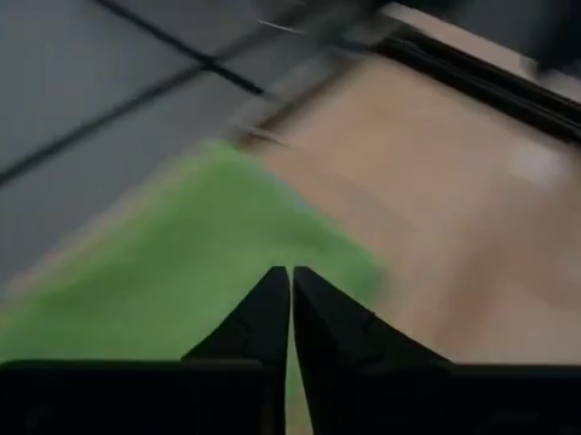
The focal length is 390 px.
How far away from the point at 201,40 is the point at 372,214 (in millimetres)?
2106

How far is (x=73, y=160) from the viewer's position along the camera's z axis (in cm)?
155.2

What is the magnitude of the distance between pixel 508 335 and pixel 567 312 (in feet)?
0.236

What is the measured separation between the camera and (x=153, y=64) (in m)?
2.005

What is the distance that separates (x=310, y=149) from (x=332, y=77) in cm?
16.3

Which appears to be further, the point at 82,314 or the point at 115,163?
the point at 115,163

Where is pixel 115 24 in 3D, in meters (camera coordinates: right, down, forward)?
(-1.004, -1.107, 2.171)

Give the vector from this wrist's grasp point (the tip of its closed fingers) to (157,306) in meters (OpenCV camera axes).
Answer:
(-0.077, 0.031, 0.108)

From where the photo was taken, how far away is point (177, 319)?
21.5 cm

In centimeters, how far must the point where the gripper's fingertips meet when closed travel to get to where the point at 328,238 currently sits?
13.9

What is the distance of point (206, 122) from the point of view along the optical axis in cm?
180.0

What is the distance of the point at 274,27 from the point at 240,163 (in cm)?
239.0

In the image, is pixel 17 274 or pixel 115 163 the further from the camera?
pixel 115 163

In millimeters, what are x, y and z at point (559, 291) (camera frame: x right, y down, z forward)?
(252, 70, 384)

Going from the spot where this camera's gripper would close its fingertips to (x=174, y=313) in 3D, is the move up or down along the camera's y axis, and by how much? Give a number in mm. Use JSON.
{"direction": "down", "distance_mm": 34}

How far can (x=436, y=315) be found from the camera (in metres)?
0.343

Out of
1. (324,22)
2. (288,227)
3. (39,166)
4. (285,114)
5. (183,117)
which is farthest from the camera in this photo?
(324,22)

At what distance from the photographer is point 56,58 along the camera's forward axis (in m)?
1.906

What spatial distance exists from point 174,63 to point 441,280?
2.026 meters

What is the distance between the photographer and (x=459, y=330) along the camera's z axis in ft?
1.107

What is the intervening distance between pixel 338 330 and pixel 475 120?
55.8 centimetres

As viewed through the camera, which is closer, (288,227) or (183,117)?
(288,227)

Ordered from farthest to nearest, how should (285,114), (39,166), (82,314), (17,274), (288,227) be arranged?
(39,166) > (17,274) > (285,114) > (288,227) > (82,314)

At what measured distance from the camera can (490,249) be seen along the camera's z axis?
0.403m

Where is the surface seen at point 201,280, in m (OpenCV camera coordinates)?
(-0.053, 0.038, 0.229)

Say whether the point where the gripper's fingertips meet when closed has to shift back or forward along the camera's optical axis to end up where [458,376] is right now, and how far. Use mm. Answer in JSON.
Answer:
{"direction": "back", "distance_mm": 73}

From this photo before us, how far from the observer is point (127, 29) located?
2.157 m
